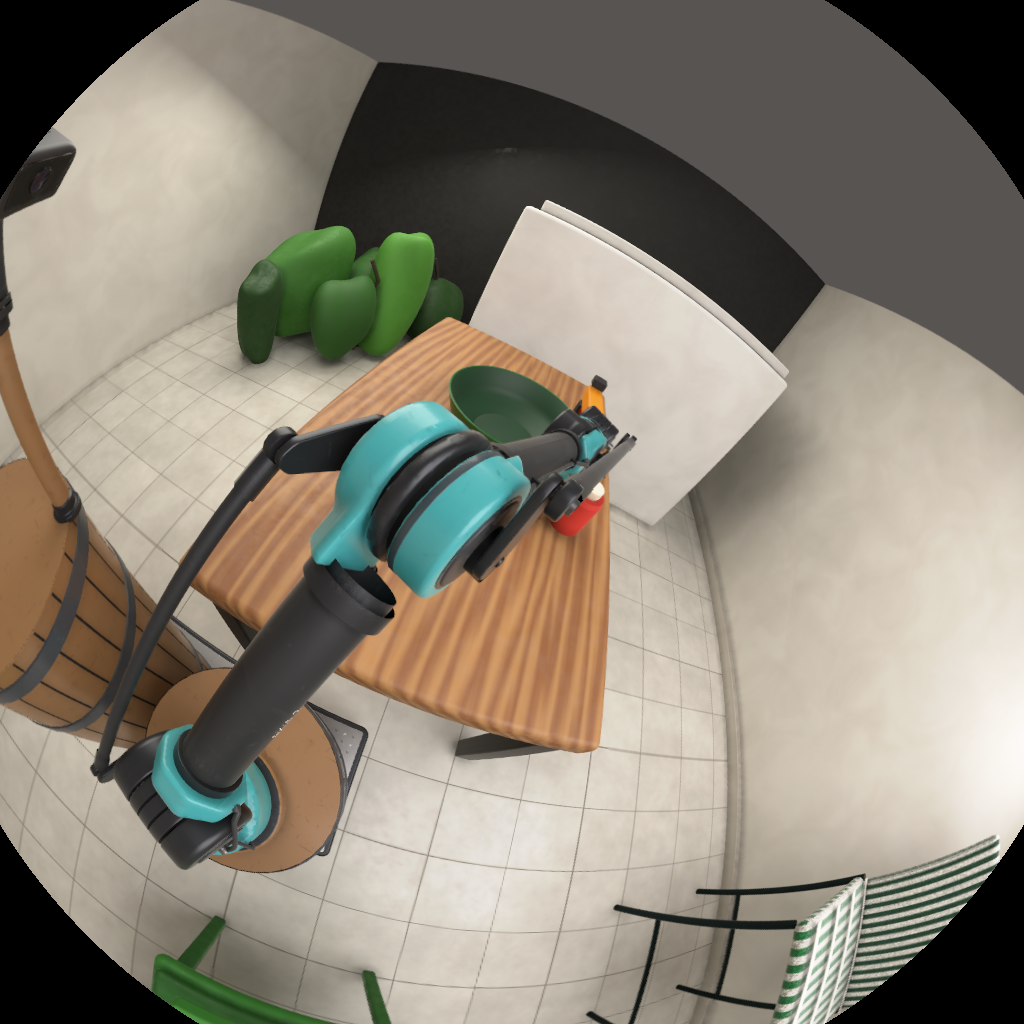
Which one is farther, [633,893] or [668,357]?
[668,357]

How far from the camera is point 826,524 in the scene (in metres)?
1.666

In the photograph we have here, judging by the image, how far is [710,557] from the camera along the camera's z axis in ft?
8.593

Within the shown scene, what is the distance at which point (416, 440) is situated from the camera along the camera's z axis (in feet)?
0.675

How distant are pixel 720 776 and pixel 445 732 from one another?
5.340ft

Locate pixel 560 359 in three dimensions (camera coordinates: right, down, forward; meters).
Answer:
(0.273, -0.858, 1.901)

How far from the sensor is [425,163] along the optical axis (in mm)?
2103

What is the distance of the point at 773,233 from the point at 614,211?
1485 millimetres

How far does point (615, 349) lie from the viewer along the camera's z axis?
70.60 inches

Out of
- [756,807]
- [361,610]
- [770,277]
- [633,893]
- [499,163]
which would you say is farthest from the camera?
[770,277]

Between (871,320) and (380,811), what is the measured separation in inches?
160.96

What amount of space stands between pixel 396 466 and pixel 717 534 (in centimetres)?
308.4

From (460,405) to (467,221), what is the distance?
2707mm

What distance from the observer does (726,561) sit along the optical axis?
2.469 meters

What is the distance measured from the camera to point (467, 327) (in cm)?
157.9

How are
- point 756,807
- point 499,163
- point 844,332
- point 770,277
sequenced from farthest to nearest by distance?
point 770,277
point 499,163
point 844,332
point 756,807

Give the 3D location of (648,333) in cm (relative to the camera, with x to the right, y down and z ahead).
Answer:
(73.3, -95.9, 168.7)

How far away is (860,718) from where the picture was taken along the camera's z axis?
94.1 centimetres

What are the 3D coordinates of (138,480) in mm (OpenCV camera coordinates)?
(-1821, -154, 1083)

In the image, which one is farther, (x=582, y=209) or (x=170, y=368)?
(x=582, y=209)

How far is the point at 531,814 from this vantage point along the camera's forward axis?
3.476 ft

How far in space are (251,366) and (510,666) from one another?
8.174ft
